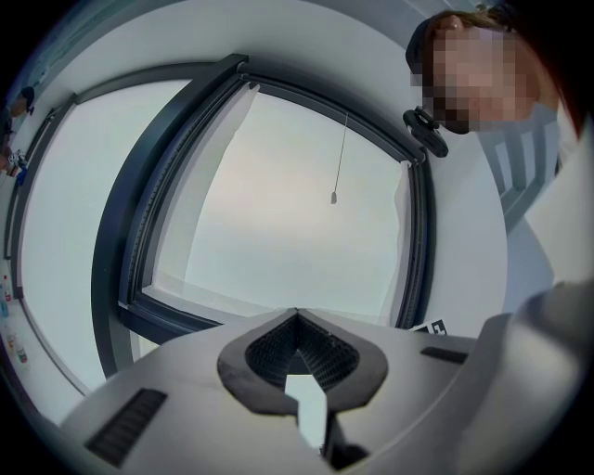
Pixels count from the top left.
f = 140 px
Input: Camera-to-point (230, 318) range?
Output: 28.3 cm
Input: Camera-to-point (201, 306) range?
Output: 28.4 cm
Input: Camera-to-point (226, 200) range?
Output: 32.8 cm
Input: Camera-to-point (215, 163) range?
Output: 32.7 cm
